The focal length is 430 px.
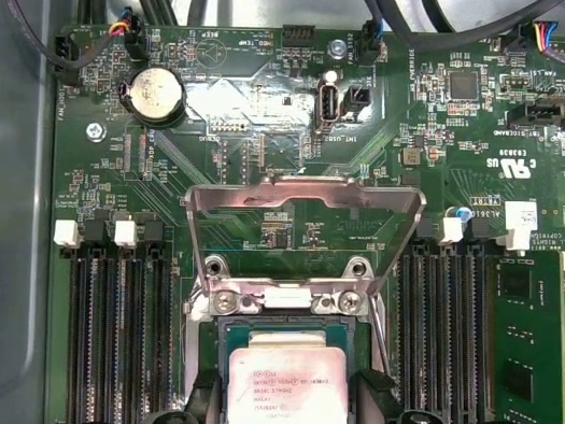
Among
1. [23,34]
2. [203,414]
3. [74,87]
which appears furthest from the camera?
[74,87]

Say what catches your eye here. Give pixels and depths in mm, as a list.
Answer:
- cpu cover [304, 191]: 166 mm

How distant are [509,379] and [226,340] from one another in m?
0.102

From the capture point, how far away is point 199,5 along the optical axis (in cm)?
18.6

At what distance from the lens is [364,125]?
172 millimetres

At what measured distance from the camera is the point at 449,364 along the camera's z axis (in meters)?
0.164

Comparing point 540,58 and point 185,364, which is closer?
point 185,364

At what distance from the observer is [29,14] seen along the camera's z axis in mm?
149

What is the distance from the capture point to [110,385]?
0.153 meters

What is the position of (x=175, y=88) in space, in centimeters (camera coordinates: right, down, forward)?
(-4.1, -4.7, 16.2)

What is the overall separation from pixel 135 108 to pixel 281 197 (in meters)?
0.066

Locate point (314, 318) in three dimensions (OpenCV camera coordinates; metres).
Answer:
(0.012, 0.039, 0.159)

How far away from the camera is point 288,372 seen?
0.501 ft

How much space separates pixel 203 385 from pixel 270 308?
3.7cm

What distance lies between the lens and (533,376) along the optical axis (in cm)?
14.4

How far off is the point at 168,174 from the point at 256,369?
0.263ft

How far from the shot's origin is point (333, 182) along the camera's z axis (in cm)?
16.7

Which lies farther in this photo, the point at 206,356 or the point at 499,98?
the point at 499,98
